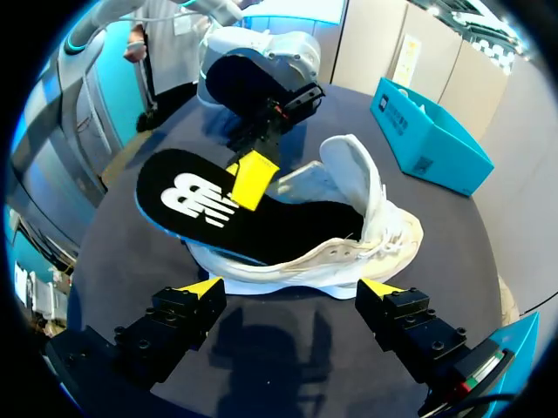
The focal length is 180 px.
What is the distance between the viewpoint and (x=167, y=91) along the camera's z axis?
597 mm

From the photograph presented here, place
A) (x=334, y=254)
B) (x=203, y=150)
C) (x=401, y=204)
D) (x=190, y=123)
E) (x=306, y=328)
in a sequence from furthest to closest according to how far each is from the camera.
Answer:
(x=190, y=123) > (x=203, y=150) > (x=401, y=204) > (x=306, y=328) > (x=334, y=254)

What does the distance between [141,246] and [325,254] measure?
0.260 metres

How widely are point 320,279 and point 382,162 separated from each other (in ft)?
1.062

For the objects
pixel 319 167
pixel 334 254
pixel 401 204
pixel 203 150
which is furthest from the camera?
pixel 203 150

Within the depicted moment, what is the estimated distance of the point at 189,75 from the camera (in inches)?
23.08

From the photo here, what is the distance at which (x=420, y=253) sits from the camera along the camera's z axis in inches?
9.65

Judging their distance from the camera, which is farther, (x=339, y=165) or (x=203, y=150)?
(x=203, y=150)

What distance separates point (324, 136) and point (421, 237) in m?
0.298

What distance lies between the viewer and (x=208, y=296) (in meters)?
0.088

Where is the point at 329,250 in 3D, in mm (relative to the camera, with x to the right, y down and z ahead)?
(26, 24, 121)

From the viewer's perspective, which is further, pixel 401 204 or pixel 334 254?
pixel 401 204

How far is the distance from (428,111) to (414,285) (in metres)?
0.681

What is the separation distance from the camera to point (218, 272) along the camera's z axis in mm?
143

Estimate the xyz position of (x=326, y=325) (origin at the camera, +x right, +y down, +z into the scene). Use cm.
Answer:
(4.1, 12.9, 18.3)

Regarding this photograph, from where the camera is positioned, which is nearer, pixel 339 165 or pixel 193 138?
pixel 339 165

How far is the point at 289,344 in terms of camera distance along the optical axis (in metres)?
0.167

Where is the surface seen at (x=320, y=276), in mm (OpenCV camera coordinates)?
(25, 54, 151)

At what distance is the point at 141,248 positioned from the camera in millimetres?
202

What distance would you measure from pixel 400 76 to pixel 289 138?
6.779 ft

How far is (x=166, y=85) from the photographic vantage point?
57.2 cm

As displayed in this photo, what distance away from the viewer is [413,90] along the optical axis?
4.685 feet

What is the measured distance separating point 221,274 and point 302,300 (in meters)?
0.104
